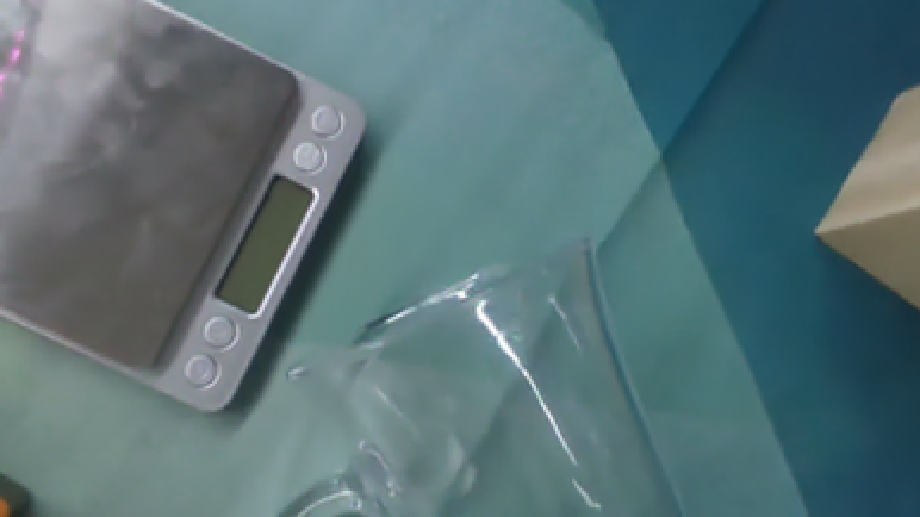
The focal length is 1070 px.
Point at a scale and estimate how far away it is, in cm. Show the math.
Position in the image: (108, 158)
Endpoints: (23, 324), (177, 16)
Span in pixels = sqrt((177 - 23)**2 + (324 - 16)**2) = 344 px
Actual span ~ 10.1 cm
Distance from the camera = focal length * actual span / span in pixels = 1070 * 10.1 / 344 = 31.4 cm
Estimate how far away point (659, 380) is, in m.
0.341
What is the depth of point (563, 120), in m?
0.350
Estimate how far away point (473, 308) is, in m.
0.337
